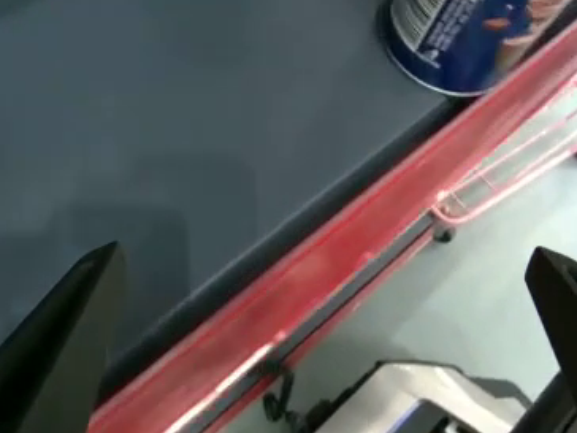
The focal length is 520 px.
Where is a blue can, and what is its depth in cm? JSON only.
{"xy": [452, 29], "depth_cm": 20.5}
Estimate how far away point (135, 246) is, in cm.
18.8
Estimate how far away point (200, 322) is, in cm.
19.1
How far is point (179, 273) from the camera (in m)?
0.188
